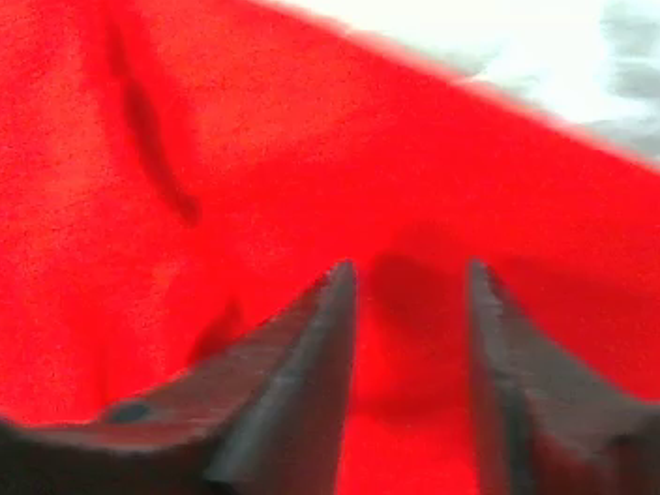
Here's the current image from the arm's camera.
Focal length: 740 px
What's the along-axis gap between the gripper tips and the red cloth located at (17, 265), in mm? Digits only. 7
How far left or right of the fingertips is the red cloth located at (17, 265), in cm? left by 8.6
